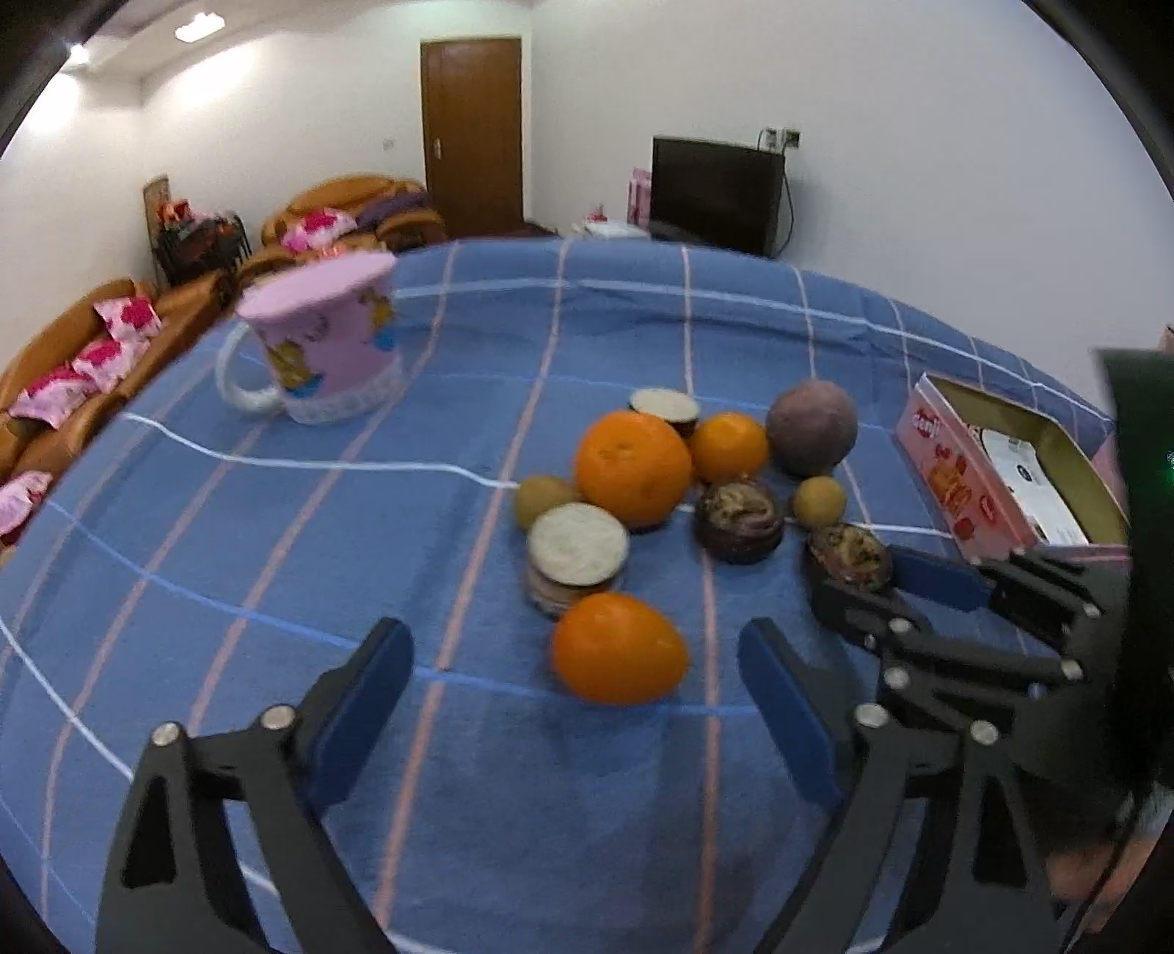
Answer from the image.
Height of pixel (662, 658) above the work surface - 2 centimeters
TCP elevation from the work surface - 2 centimeters
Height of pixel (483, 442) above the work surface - 0 centimeters
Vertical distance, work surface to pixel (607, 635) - 3 centimeters
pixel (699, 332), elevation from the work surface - 2 centimeters
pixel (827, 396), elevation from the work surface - 5 centimeters
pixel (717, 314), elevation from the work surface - 3 centimeters
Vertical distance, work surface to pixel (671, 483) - 2 centimeters
